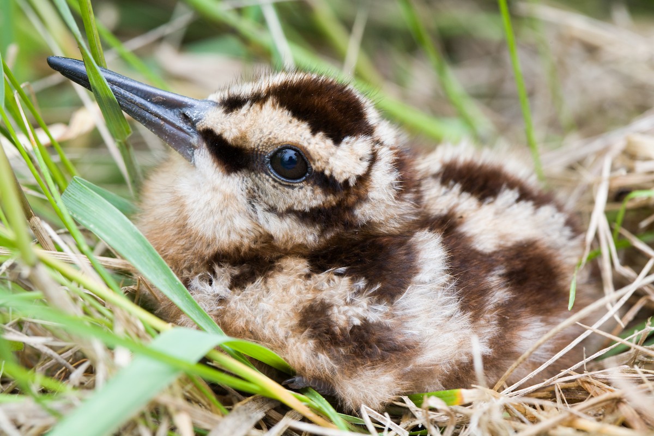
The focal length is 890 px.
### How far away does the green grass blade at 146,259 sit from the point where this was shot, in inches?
5 inches

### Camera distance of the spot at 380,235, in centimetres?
14 centimetres

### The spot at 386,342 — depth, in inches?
5 inches

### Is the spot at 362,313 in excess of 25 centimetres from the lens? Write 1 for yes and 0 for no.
0

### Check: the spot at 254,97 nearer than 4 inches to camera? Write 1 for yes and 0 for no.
0

